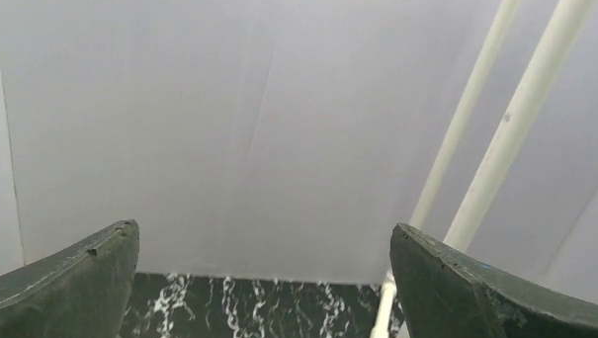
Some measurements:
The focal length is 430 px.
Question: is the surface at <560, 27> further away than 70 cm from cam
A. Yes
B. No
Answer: B. No

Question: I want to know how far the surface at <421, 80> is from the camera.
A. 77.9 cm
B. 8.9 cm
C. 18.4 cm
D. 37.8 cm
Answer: A. 77.9 cm

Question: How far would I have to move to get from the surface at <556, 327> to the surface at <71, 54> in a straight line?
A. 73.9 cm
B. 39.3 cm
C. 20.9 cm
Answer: A. 73.9 cm

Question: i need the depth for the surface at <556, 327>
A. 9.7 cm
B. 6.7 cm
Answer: B. 6.7 cm

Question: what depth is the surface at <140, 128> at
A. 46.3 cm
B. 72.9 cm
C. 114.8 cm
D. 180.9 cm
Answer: B. 72.9 cm

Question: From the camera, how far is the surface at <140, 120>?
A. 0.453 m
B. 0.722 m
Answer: B. 0.722 m

